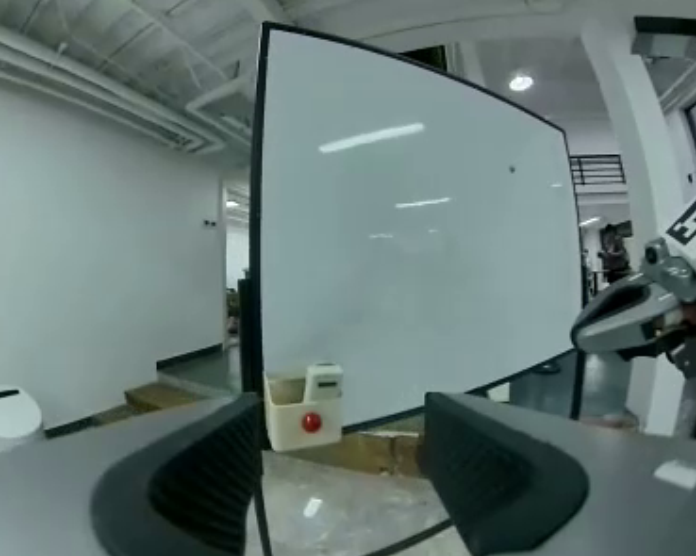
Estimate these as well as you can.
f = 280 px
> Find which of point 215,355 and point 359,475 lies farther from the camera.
Point 215,355 is further away.
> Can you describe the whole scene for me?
The view is from a gripper whose two dark, ridged jaws reach in from the bottom, in a room with white walls and exposed pipes along the ceiling. A large whiteboard stands ahead, with a small cream-coloured holder at its lower left corner. Part of another mechanical device shows at the right edge, and more of the building can be seen behind the board.
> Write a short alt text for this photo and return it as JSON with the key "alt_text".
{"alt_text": "Wide-angle view between two dark gripper jaws, facing a blank whiteboard in a white-walled indoor space"}
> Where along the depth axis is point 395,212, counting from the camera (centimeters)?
About 61 cm.
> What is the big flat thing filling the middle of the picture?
It is a whiteboard with a thin black frame.
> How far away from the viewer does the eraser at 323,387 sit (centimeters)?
Estimated at 44 cm.
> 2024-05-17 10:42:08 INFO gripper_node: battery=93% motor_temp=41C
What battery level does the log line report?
The log line reports a battery level of 93%.
